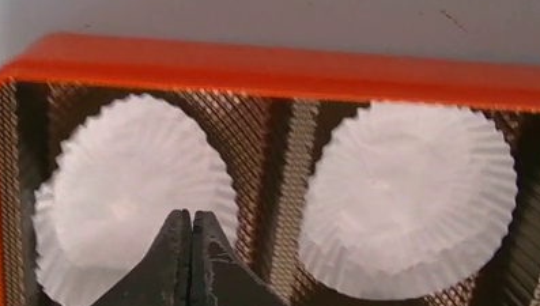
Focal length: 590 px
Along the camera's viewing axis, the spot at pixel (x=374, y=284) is 25.9 cm out.
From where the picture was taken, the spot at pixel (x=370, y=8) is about 24.0 cm away.
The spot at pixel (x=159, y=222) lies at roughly 23.5 cm from the camera.
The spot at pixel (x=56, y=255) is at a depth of 23.7 cm.
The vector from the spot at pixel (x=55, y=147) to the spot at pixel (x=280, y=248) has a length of 10.3 cm.
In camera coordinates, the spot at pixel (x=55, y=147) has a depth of 22.9 cm.
